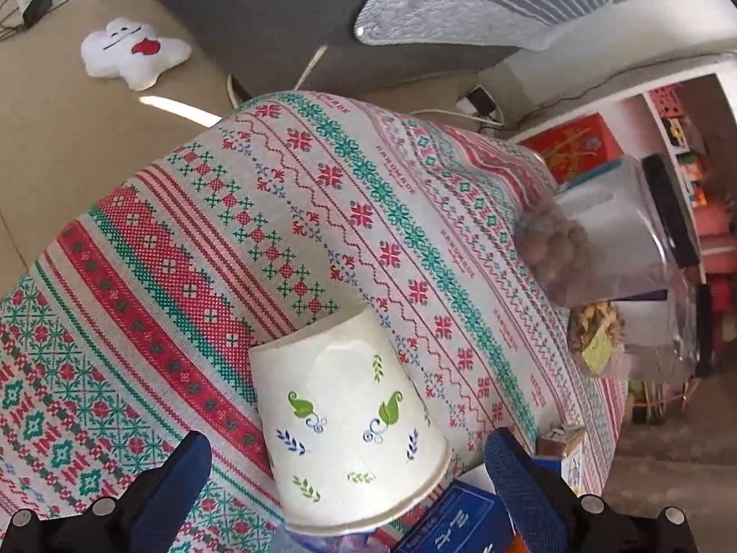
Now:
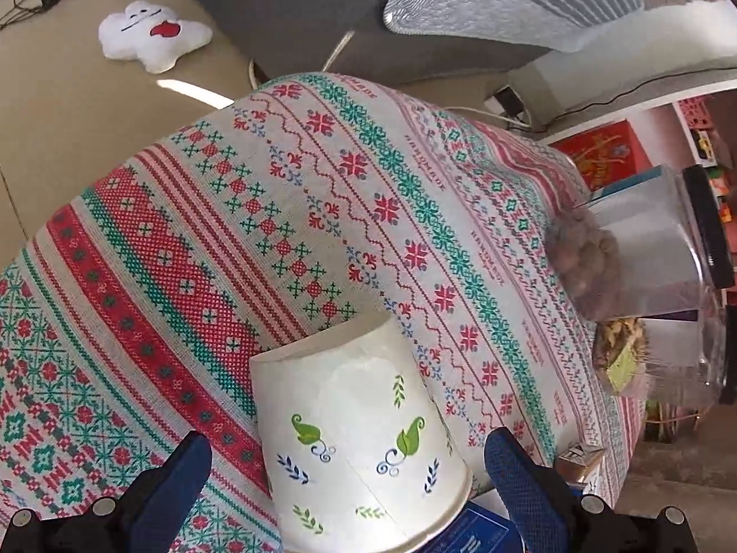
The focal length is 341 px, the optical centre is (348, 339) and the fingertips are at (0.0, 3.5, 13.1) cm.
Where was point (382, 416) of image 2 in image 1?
[365, 390]
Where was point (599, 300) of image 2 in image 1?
[569, 287]
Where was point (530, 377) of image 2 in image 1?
[505, 362]
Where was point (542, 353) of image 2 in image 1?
[515, 339]
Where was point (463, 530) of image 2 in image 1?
[451, 506]
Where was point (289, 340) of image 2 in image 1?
[281, 335]
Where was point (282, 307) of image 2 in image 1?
[273, 305]
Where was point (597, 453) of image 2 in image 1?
[578, 431]
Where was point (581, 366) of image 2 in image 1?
[556, 350]
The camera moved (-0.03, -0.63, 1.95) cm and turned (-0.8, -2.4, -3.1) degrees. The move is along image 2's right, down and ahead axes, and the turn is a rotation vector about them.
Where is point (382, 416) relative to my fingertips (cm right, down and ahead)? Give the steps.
Same point in image 1: (365, 390)
Lens distortion: small
Without the rotation = (365, 390) rotated by (0.8, 2.4, 3.1) degrees = (377, 387)
Disparity in y = 387 - 416 = -29 px
Pixels from centre = 387 - 339 = 48 px
Depth = (focal length * move down - pixels from centre * move ahead) / disparity = (341 * (-0.63) - 48 * 1.95) / (-29) = (-214.83 - 93.6) / (-29) = -308.43 / (-29) = 10.6 cm
Right of the camera = (x - centre x) * depth / focal length = (382 - 348) * 10.6 / 341 = 1.1 cm
Down from the camera = (y - centre y) * depth / focal length = (416 - 339) * 10.6 / 341 = 2.4 cm
From the fingertips = (right, down, depth) - fingertips = (1.1, 2.4, 10.6) - (0.0, 3.5, 13.1) = (1.1, -1.1, -2.5) cm
Between the fingers? maybe
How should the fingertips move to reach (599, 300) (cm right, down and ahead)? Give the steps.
Same point in image 1: (569, 287)
Lens distortion: too large to triangulate
Estimated depth: about 23.1 cm
Right of the camera: about 21.3 cm
Down from the camera: about -3.3 cm
From the fingertips = (right, down, depth) - fingertips = (21.3, -3.3, 23.1) - (0.0, 3.5, 13.1) = (21.3, -6.8, 10.0) cm
Between the fingers? no
